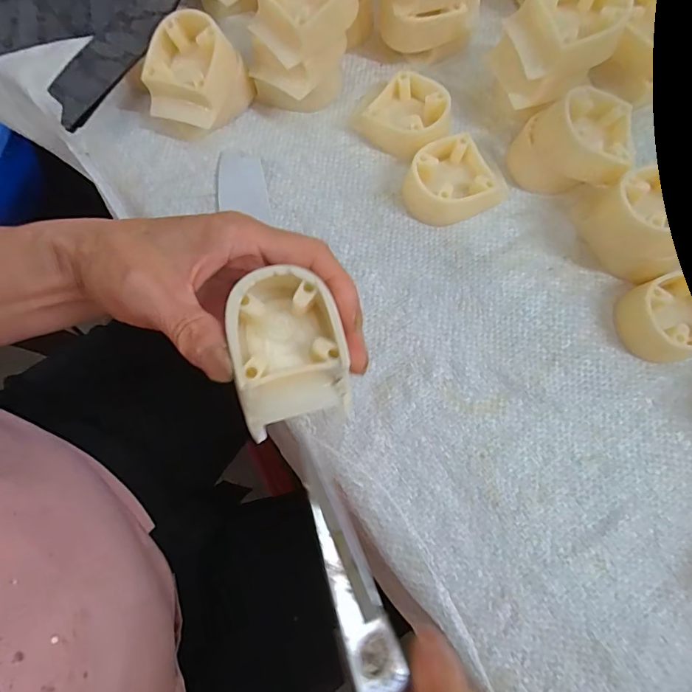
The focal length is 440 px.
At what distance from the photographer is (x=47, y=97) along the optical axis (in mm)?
305

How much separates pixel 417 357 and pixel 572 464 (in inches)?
4.03

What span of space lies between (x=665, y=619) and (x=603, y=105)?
0.924ft

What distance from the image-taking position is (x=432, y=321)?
0.266 meters

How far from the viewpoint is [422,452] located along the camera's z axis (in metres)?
0.247

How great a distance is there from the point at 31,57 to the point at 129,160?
11.8cm

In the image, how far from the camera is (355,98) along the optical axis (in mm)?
307

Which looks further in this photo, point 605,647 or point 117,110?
point 117,110

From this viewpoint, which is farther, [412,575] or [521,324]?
[521,324]

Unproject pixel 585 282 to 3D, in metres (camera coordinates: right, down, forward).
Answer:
(0.146, -0.039, 0.270)

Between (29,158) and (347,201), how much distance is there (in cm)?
32.7

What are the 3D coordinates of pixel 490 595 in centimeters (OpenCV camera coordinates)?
(7.4, 12.8, 22.8)

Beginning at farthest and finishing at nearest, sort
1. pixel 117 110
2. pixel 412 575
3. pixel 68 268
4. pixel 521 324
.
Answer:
pixel 117 110, pixel 521 324, pixel 412 575, pixel 68 268

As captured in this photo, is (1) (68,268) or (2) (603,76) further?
(2) (603,76)

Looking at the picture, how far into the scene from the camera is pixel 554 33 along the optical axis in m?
0.246

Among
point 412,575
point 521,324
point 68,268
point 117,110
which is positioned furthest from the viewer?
point 117,110

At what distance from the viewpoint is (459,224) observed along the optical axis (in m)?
0.281

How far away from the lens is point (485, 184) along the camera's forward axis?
269 millimetres

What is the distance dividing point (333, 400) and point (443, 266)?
129 millimetres

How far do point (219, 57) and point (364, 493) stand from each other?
0.887 ft

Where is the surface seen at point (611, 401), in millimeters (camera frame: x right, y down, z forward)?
(151, 32, 251)

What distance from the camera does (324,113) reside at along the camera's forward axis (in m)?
0.304

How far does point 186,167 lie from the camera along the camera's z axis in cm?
29.2
